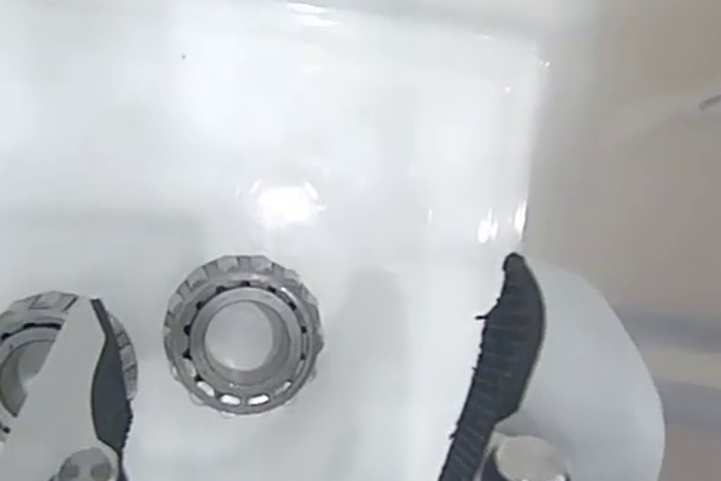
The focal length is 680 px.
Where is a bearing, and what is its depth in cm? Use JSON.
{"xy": [241, 351], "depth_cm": 16.1}
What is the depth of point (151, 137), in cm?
16.4
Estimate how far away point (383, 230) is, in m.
0.17
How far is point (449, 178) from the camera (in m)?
0.17
